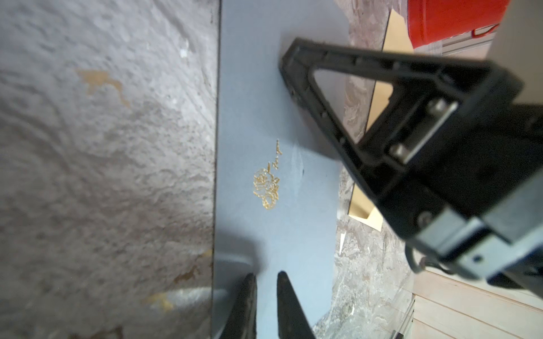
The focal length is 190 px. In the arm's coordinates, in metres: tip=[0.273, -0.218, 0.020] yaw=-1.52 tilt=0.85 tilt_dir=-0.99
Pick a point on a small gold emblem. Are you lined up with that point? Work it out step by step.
Small gold emblem: at (265, 187)
Where the gripper would land if lowered vertically: (258, 275)
Gap right in the picture ≈ 0.004 m
Gap up in the picture ≈ 0.043 m
Picture right, in the arm's axes = (cos(yaw), sin(yaw)) = (cos(-1.52), sin(-1.52)) = (0.051, -0.999)
Picture up, in the arm's axes = (-sin(yaw), cos(yaw)) = (0.999, 0.051)
Move = gap right · picture right + gap up · picture up = 0.004 · (0.051, -0.999) + 0.043 · (0.999, 0.051) = (0.043, -0.002) m
Goal = tip + move = (0.273, -0.218) + (0.043, -0.002) = (0.316, -0.220) m
Distance to move = √(0.043² + (-0.002)²) = 0.043 m
Lined up (within 0.02 m)? 0.043 ≥ 0.02, so no
